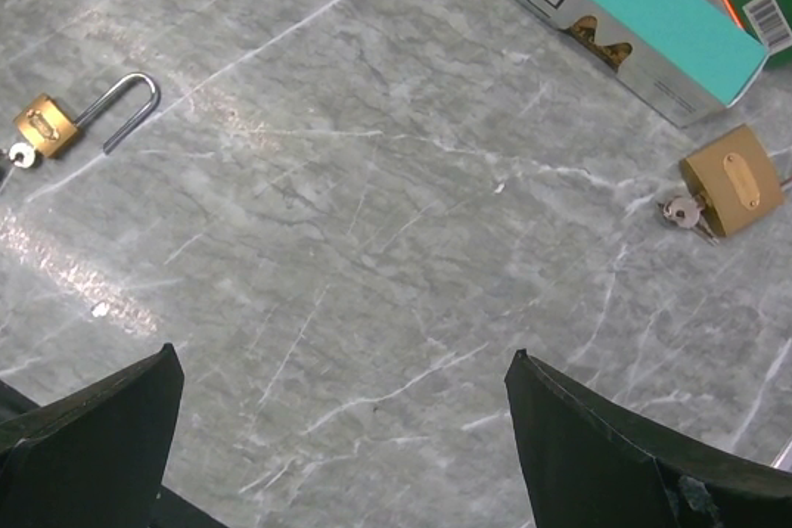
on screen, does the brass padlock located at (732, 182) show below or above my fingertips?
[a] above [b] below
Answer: a
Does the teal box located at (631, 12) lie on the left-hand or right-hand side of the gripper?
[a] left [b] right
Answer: b
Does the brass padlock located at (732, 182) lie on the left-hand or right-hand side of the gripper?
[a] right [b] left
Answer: a
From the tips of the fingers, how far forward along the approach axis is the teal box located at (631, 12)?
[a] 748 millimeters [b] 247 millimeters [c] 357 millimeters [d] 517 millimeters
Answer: b
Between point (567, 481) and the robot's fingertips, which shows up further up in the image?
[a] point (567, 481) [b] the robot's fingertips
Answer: b
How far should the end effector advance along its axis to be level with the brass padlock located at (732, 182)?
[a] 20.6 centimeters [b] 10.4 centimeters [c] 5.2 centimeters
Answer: a
